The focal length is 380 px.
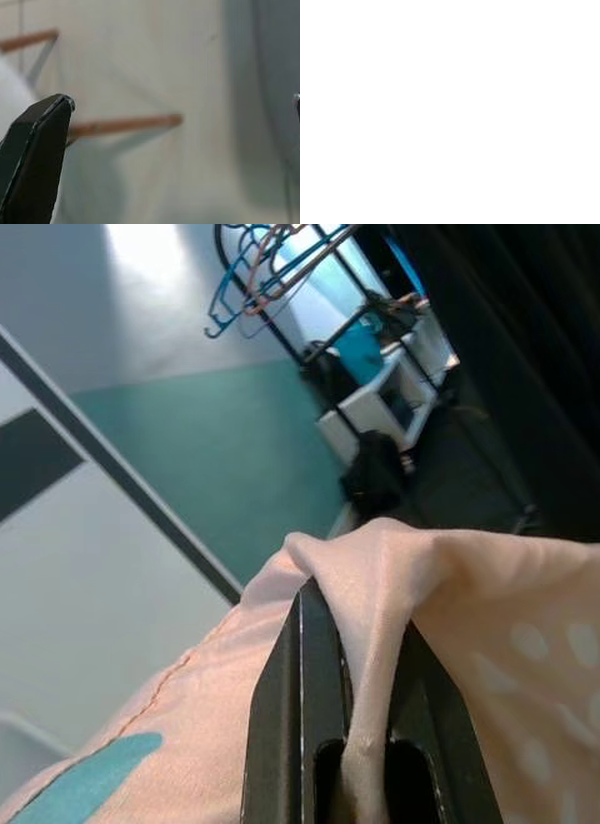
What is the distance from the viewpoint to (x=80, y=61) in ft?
2.865

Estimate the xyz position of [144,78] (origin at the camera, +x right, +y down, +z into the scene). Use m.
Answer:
(-0.011, -0.075, 0.815)

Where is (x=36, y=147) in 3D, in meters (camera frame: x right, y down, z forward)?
(-0.025, 0.008, 0.085)

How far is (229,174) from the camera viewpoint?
0.725 m

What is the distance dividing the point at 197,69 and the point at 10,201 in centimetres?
72.7

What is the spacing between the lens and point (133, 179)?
81.2 centimetres

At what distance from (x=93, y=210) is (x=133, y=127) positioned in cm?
26.3

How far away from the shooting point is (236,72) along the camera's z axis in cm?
74.6

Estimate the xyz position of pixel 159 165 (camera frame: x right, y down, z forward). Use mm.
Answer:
(20, 109, 789)

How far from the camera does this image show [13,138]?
0.084 metres

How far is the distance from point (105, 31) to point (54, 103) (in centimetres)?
78.4

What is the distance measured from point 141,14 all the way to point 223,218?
0.476 meters

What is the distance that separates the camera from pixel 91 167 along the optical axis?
0.856 meters

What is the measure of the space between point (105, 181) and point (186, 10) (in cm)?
41.7

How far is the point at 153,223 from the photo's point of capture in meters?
0.789

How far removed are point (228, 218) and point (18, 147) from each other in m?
0.688

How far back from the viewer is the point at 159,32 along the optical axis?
830 mm

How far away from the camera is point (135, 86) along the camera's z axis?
2.688 ft
